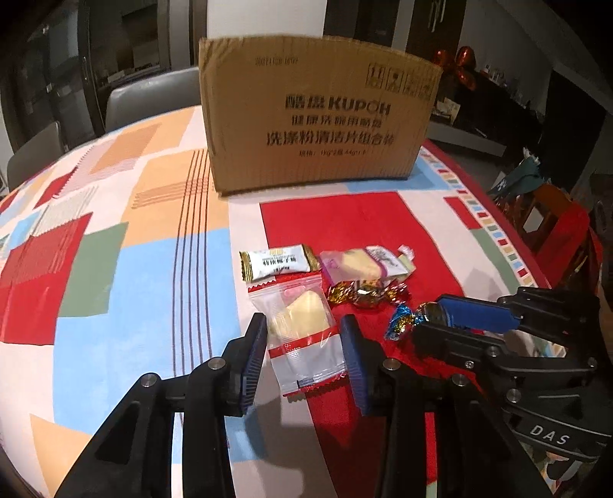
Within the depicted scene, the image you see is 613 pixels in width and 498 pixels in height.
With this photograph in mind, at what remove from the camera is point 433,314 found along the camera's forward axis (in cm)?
11.8

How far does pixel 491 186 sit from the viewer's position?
6.019 ft

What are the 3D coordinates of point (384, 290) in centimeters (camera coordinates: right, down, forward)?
(5.5, 2.0, 15.1)

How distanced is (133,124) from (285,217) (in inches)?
20.17

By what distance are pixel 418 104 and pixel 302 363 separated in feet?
0.82

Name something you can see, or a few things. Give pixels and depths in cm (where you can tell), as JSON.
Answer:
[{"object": "purple-ended packet", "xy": [367, 262], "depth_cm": 16.3}, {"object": "cardboard box", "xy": [318, 110], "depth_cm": 17.2}, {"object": "gold foil candy", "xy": [363, 293], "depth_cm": 14.8}, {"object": "clear red-trimmed packet", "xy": [303, 336]}, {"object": "white-and-gold candy bar", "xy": [277, 262], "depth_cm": 16.6}]

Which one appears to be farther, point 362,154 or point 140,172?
point 140,172

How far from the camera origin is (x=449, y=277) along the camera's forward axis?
183 millimetres

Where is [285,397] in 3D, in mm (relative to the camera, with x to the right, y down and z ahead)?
(-10, 80, 121)

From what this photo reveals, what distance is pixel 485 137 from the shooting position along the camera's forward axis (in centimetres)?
193.3

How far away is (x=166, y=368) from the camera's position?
0.396ft

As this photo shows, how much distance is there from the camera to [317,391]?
124mm

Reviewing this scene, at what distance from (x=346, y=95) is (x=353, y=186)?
104 millimetres

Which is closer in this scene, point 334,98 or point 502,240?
point 334,98

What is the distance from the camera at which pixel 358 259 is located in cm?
16.5

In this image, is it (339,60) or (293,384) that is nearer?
(293,384)

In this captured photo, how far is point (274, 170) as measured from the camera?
210 millimetres

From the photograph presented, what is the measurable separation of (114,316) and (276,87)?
21.7 cm
